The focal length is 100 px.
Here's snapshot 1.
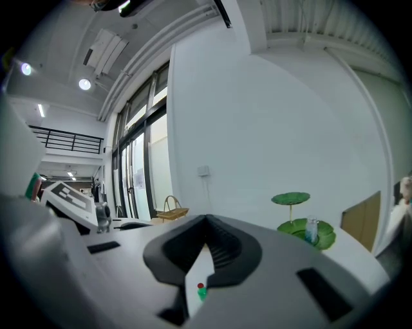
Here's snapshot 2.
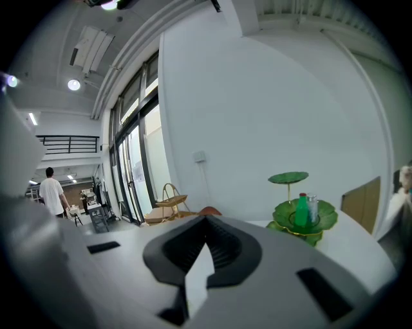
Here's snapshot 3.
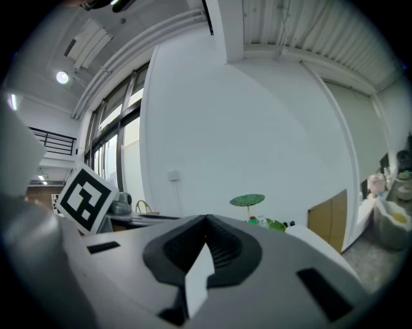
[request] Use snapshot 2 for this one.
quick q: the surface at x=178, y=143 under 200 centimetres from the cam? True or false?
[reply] true
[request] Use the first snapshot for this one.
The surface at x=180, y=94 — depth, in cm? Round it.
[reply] about 101 centimetres
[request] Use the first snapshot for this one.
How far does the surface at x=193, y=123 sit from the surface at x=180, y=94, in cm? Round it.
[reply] about 51 centimetres
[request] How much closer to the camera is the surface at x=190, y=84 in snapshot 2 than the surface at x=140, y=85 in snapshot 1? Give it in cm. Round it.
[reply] 162 centimetres
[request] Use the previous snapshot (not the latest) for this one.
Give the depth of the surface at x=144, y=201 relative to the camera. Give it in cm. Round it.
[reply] about 181 centimetres
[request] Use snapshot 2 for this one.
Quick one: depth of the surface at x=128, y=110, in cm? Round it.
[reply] about 204 centimetres
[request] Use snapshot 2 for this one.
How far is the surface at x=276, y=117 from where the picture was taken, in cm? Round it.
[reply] about 53 centimetres
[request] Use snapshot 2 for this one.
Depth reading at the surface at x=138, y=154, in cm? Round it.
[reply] about 175 centimetres
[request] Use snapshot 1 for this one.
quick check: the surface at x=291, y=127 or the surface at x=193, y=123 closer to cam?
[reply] the surface at x=291, y=127
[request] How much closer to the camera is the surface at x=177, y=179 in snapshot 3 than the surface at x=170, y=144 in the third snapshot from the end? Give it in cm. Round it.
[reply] 17 centimetres
